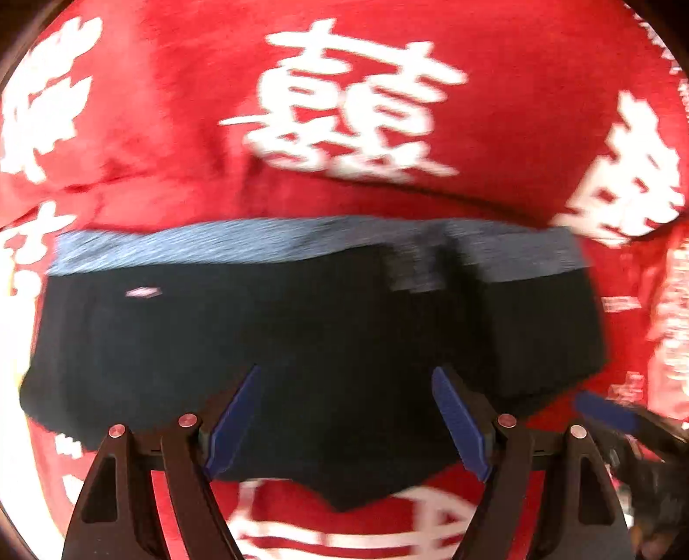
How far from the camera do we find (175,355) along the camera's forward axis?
0.17m

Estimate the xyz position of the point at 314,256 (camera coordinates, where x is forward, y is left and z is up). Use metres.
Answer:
(0.232, 0.026, 0.020)

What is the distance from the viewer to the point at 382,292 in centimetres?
22.1

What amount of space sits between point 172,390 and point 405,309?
0.20m

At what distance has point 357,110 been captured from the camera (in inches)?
7.76

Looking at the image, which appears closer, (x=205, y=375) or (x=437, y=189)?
(x=205, y=375)

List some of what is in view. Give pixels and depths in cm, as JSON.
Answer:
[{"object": "red cloth", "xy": [148, 140], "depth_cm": 16.5}, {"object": "black pants", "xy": [300, 327], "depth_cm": 20.5}, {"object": "blue-grey waistband", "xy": [240, 240], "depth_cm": 21.8}]

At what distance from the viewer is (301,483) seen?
160mm

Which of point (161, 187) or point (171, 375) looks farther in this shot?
point (161, 187)

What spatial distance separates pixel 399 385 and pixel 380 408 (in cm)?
2.3

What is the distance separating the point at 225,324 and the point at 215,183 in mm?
133

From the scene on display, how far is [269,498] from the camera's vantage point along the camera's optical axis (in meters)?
0.15

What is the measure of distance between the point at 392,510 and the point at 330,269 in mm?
215

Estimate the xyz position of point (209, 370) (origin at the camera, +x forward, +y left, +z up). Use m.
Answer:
(0.179, 0.103, -0.068)

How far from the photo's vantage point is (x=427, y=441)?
17.9cm

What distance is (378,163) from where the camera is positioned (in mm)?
227

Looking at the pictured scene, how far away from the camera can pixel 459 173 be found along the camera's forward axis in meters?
0.23

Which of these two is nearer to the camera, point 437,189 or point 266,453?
point 266,453
